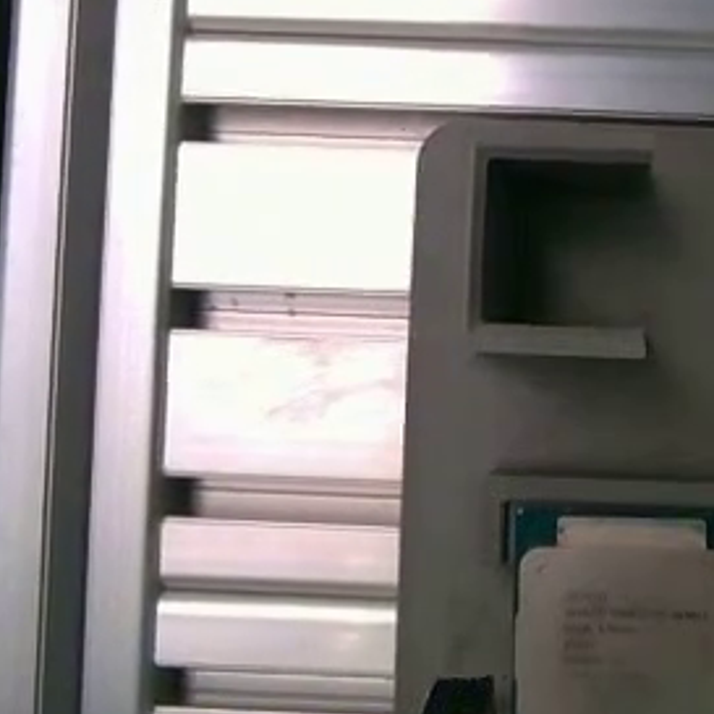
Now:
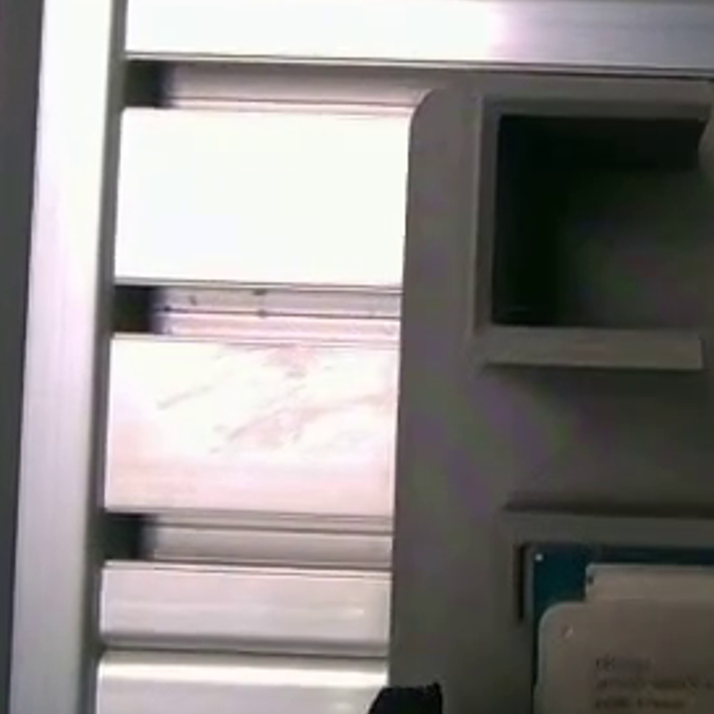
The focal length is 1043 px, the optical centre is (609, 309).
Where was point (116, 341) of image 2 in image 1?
[173, 336]
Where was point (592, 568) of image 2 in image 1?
[563, 520]
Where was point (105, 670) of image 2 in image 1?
[164, 607]
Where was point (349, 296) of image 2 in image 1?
[365, 299]
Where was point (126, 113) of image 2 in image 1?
[182, 147]
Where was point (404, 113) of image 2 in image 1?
[411, 147]
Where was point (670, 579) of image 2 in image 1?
[625, 528]
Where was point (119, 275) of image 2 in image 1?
[175, 281]
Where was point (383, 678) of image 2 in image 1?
[392, 617]
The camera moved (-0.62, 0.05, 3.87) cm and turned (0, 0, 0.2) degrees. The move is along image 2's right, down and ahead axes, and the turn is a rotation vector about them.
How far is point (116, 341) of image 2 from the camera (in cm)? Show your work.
In image 1: (173, 336)
Lens distortion: small
With the camera's turn undone = (173, 336) rotated by (0, 0, -0.2) degrees = (173, 338)
Parallax in x = 173 − 116 = 57 px
Pixels from centre = 173 − 609 = -436 px
Depth = (focal length × move right − pixels from centre × move ahead) / parallax = (1043 × (-0.62) − (-436) × 3.87) / 57 = (-646.66 − (-1687.32)) / 57 = 1040.66 / 57 = 18.3 cm
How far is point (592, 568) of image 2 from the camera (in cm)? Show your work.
In image 1: (563, 520)
Lens distortion: small
With the camera's turn undone = (563, 520) rotated by (0, 0, -0.2) degrees = (564, 520)
Parallax in y = 520 − 568 = -48 px
Pixels from centre = 520 − 309 = 211 px
Depth = (focal length × move down − pixels from centre × move ahead) / parallax = (1043 × 0.05 − 211 × 3.87) / (-48) = (52.15 − 816.57) / (-48) = -764.42 / (-48) = 15.9 cm
